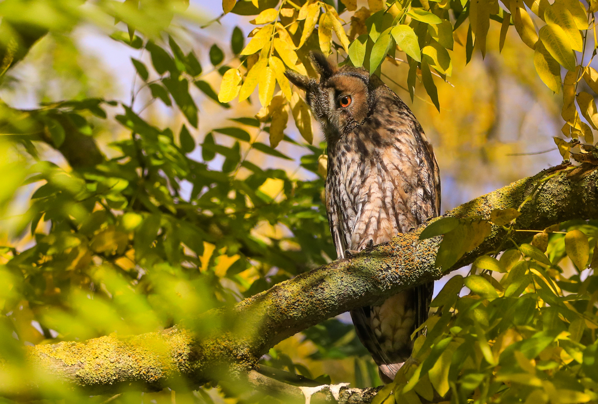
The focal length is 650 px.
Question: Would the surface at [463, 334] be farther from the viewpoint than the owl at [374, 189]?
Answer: no

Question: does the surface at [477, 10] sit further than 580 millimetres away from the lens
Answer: no

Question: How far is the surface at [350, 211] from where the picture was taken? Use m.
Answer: approximately 0.711 metres

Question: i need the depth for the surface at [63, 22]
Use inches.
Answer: approximately 12.6 inches

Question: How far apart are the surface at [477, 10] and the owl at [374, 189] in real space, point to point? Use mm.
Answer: approximately 270 millimetres

